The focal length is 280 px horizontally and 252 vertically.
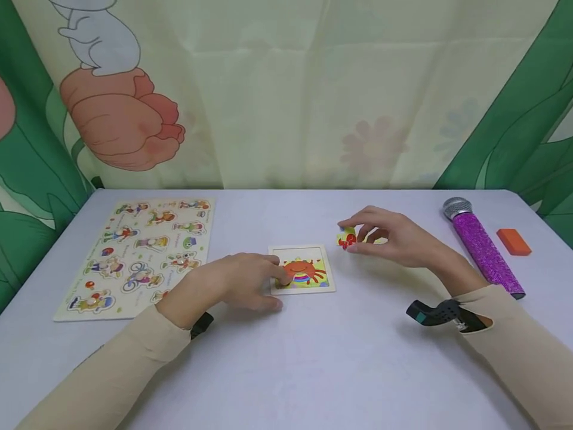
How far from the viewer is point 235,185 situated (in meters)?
0.679

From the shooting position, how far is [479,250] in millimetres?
514

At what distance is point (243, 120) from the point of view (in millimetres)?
555

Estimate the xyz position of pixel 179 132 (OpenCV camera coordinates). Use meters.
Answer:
(-0.231, -0.198, 0.591)

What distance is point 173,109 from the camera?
0.552 metres

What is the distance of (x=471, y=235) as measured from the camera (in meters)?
0.536

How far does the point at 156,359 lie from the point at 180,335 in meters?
0.034

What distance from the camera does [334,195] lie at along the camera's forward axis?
0.678 meters

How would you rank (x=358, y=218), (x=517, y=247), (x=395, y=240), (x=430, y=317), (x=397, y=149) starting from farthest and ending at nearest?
1. (x=397, y=149)
2. (x=517, y=247)
3. (x=358, y=218)
4. (x=395, y=240)
5. (x=430, y=317)

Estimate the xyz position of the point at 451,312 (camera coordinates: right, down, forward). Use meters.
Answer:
(0.212, 0.138, 0.369)

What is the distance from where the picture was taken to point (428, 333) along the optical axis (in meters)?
0.425

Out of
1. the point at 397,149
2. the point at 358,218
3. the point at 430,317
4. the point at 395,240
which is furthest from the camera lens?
the point at 397,149

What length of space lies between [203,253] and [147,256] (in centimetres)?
10.3

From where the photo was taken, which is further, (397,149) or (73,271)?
(397,149)

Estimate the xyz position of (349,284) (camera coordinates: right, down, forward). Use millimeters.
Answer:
(107, 130, 479)

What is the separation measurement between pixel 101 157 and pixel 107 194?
0.105 metres

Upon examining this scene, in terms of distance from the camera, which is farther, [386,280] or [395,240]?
[386,280]

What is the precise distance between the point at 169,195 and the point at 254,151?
23.2cm

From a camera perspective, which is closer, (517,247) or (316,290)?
(316,290)

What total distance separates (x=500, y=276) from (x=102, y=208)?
2.546 feet

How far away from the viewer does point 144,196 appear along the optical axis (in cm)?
63.5

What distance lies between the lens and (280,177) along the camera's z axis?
26.54 inches

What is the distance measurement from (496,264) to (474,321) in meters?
0.190
